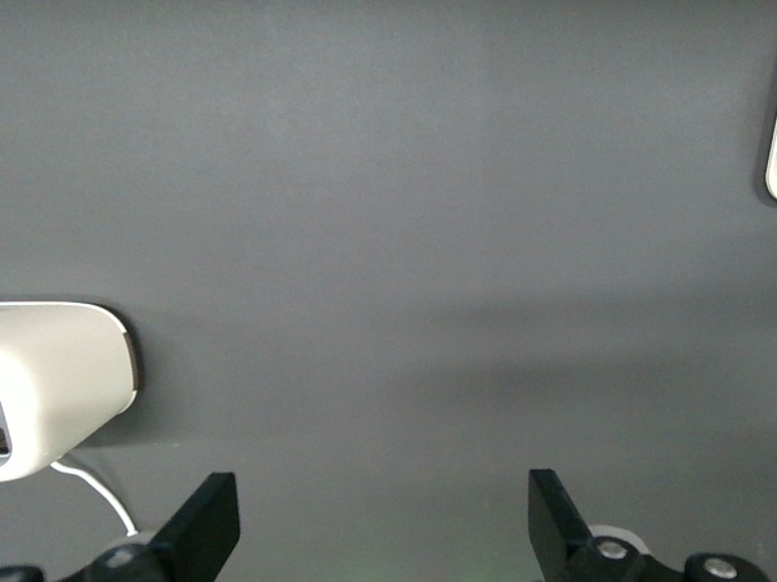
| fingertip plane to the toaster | 11.1 in. |
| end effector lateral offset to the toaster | 12.3 in left. |
